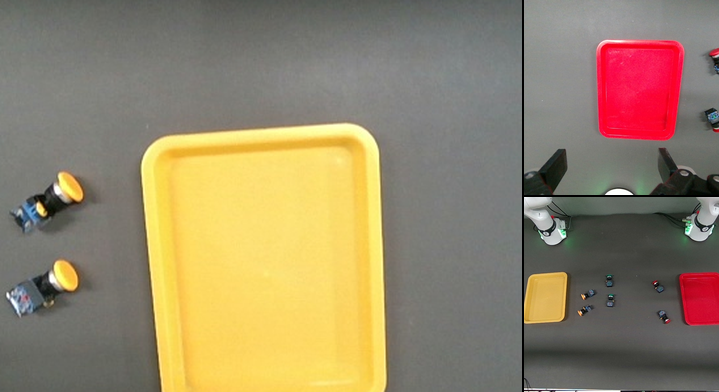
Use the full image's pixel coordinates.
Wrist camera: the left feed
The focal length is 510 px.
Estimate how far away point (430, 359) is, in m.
0.62
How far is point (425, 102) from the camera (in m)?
0.58
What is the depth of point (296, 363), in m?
0.62
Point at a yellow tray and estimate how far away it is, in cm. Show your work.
Location: (262, 268)
Edge pixels: (151, 280), (383, 265)
Span in the image = sqrt((383 - 151)^2 + (280 - 265)^2) = 232 px
True span ≈ 26.8 cm
Depth = focal length * true span / span in the image = 510 * 26.8 / 232 = 58.9 cm
